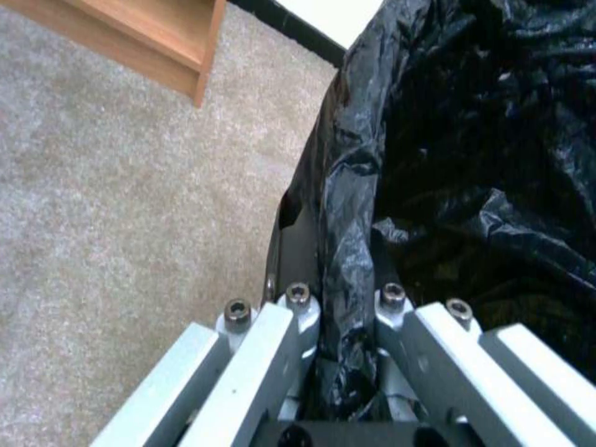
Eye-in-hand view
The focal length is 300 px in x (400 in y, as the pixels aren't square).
How far away does the point at <266, 395> sit from the point where this was shot? Say it as you would aloud.
Answer:
seven centimetres
So is the point at <82, 70> further from the camera than 20 centimetres, would you say? (yes/no)
Answer:
yes
depth of the point at <114, 154>
Say it as you would aloud.
Answer:
forty-three centimetres
distance from camera to the point at <493, 237>? Say it as you would aloud.
Answer:
twenty centimetres
Distance of the point at <557, 256> from camera < 50 centimetres? (yes/no)
Answer:
yes
Let me know the depth of the point at <442, 174>. Say it as you would aloud.
Answer:
twenty centimetres
